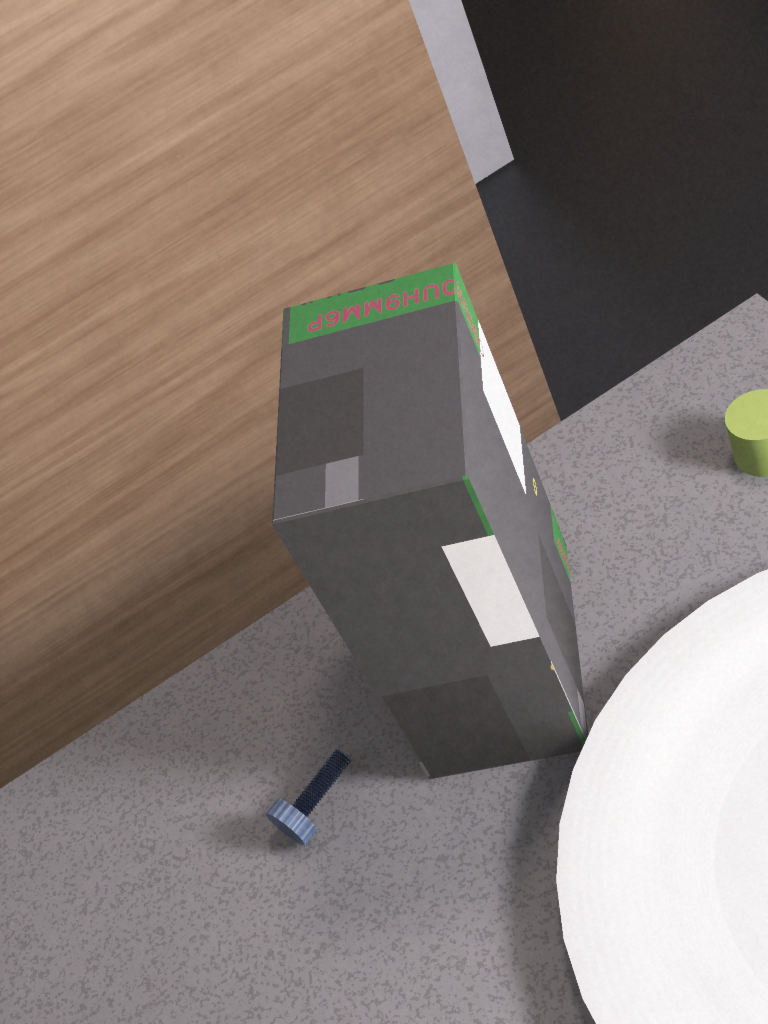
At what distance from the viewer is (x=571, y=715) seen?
0.536 meters

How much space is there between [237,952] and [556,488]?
0.232 m

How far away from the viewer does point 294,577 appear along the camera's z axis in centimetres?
115.5

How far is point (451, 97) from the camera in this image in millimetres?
1814

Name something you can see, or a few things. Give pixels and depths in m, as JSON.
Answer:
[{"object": "bolt", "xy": [307, 801], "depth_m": 0.567}]

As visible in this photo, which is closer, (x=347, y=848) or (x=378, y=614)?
(x=378, y=614)

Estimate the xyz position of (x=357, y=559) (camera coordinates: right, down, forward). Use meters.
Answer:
(-0.008, 0.015, 0.469)

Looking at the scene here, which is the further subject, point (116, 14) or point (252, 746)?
point (116, 14)

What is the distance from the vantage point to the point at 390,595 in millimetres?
483

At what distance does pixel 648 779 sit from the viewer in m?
0.527

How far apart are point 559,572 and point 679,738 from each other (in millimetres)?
83

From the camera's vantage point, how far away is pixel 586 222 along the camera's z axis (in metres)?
1.793

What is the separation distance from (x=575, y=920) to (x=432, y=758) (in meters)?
0.086

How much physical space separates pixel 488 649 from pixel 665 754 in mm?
80

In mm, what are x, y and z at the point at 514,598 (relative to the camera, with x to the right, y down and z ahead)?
(42, 28, 484)

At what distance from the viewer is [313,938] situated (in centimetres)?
54.3

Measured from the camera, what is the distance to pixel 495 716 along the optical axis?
53.6 cm

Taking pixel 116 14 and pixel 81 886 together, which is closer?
pixel 81 886
